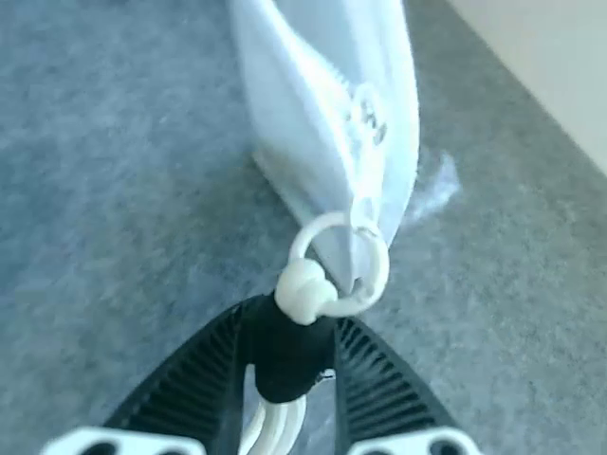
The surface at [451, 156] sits 0.371 m from the camera.
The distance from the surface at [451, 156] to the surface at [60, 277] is 0.304 m.
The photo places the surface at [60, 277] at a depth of 0.228 m.
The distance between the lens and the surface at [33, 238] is 0.233 m.
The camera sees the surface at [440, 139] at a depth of 0.377 m.
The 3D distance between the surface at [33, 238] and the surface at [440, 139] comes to 0.311 m.
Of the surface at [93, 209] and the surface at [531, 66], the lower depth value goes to the surface at [93, 209].
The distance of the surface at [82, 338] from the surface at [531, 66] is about 0.483 m.
